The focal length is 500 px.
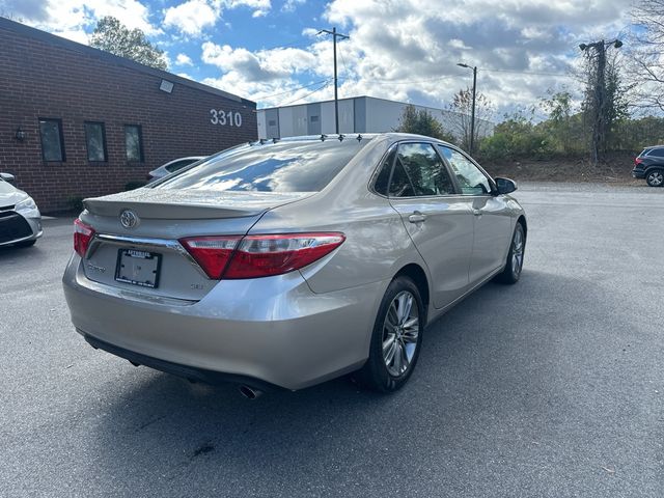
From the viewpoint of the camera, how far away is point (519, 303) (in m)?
4.88

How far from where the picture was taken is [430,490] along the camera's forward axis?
86.0 inches

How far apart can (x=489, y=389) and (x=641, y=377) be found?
105 centimetres

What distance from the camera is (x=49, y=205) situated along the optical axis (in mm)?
13578

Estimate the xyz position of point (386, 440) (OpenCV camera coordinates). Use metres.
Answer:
(0.28, 0.99, 2.57)

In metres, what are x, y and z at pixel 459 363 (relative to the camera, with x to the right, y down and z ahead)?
(0.89, 0.81, 3.49)

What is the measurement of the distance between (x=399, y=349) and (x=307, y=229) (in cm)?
116

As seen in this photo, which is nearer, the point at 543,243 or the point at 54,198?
the point at 543,243

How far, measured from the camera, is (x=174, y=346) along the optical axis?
2.36 m

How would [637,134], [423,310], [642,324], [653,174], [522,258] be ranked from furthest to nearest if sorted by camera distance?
[637,134]
[653,174]
[522,258]
[642,324]
[423,310]

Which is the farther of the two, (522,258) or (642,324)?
(522,258)

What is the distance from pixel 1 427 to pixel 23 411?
169 millimetres

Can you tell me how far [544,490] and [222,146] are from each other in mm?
17061

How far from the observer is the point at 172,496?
217 cm

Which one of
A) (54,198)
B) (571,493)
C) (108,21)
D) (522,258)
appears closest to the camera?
(571,493)

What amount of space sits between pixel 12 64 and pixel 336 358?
13895 mm

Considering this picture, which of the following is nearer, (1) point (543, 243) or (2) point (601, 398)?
(2) point (601, 398)

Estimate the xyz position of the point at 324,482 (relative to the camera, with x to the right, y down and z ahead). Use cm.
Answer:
(-4, 106, 225)

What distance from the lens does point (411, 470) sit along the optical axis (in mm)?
2320

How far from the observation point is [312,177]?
2885mm

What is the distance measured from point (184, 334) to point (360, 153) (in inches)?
60.2

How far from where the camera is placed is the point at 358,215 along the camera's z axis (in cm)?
269

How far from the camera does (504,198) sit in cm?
515
